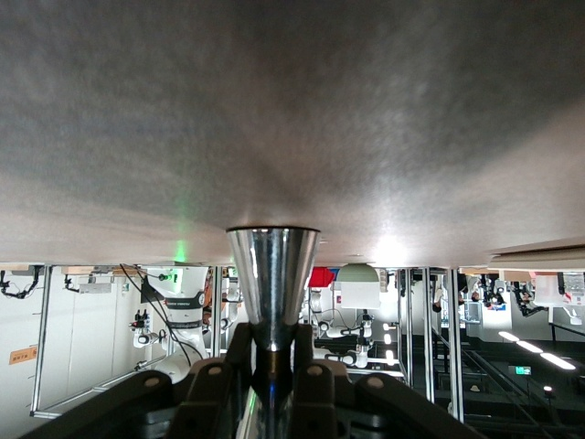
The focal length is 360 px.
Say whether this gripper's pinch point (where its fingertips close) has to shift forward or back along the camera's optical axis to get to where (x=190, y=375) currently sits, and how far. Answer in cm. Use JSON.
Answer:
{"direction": "back", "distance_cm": 4.1}

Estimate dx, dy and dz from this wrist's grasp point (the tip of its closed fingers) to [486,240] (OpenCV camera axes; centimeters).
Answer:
(12.7, -5.2, 5.1)

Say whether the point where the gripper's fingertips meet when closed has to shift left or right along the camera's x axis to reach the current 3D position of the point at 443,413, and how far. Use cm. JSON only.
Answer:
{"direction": "right", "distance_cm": 5.1}

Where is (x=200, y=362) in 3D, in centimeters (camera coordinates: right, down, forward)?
(-3.5, 5.1, 13.0)

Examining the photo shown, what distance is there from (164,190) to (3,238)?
186mm

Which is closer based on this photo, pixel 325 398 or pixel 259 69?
pixel 259 69

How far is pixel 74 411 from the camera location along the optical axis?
0.096m

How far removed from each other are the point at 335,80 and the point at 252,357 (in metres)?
0.134

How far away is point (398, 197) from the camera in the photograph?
0.095 metres

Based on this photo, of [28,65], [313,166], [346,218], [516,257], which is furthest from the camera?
[516,257]

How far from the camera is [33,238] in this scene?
0.691 ft

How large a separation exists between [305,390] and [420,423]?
1.26 inches

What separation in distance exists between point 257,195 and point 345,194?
23mm

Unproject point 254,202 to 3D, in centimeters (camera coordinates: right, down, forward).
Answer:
(-1.2, -0.6, 10.2)

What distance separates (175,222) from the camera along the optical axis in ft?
0.475

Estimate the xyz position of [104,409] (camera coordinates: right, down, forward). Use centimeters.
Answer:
(-5.2, 5.1, 9.7)

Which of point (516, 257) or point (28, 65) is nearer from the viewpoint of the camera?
point (28, 65)

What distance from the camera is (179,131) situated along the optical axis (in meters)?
0.051

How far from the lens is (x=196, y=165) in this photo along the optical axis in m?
0.067

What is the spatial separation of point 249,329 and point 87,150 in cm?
11.0

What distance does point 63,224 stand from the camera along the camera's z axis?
0.151 meters

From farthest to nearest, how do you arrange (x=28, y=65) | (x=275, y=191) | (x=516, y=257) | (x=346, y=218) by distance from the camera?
(x=516, y=257) → (x=346, y=218) → (x=275, y=191) → (x=28, y=65)

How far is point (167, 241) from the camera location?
0.246m

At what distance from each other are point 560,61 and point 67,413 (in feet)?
0.414

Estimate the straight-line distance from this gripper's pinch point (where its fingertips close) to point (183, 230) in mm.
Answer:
74

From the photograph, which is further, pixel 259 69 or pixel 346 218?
pixel 346 218

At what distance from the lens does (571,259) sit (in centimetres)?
23.4
